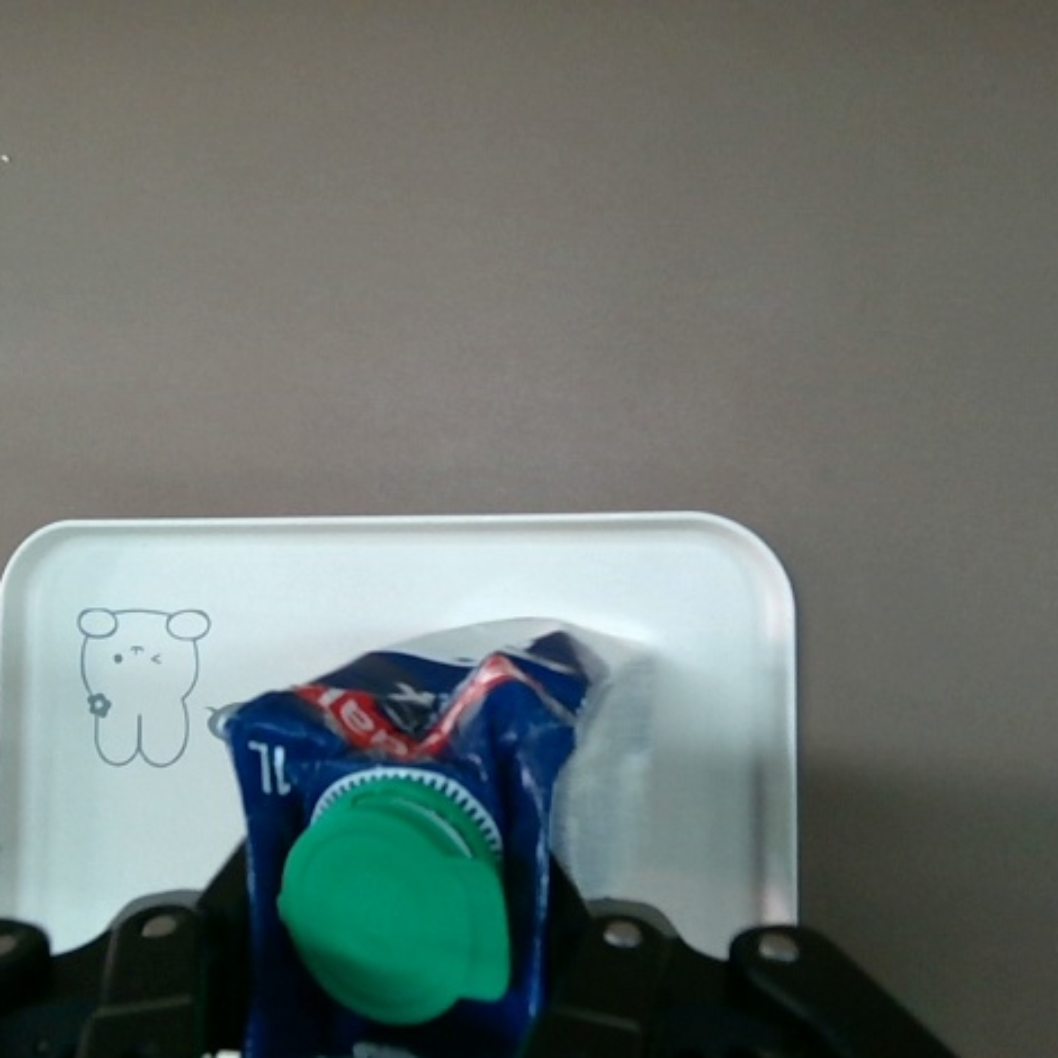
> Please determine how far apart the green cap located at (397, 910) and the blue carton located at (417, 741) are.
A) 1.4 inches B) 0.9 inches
B) 0.9 inches
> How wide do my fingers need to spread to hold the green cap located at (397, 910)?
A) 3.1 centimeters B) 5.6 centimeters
A) 3.1 centimeters
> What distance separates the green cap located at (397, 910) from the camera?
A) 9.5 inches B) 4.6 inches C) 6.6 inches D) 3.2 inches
B) 4.6 inches
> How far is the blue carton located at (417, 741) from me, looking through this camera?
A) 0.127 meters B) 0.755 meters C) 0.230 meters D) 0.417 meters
A) 0.127 meters
